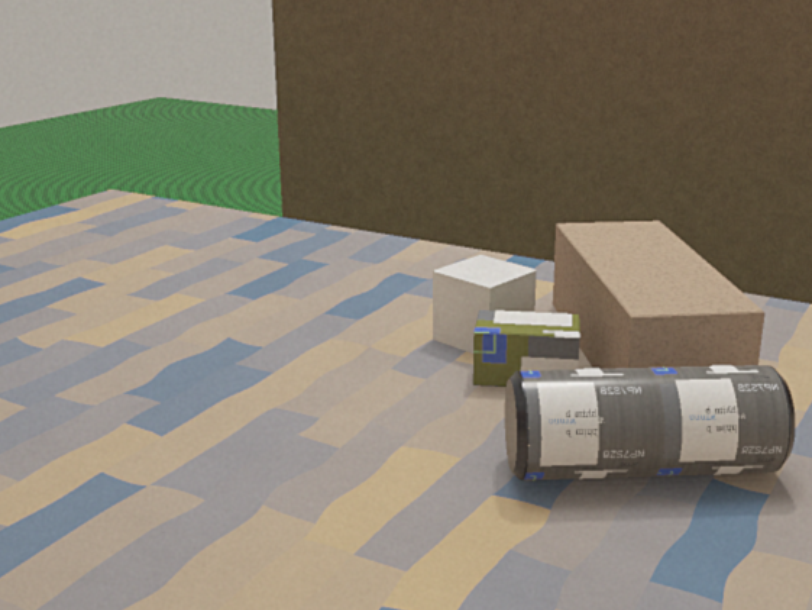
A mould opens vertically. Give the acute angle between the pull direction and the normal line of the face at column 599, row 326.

90 deg

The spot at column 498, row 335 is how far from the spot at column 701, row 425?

15.0 cm

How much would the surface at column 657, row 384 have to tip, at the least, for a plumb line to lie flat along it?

69 deg

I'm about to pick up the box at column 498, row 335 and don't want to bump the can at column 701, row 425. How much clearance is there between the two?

6.7 cm

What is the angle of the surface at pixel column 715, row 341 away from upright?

0 deg

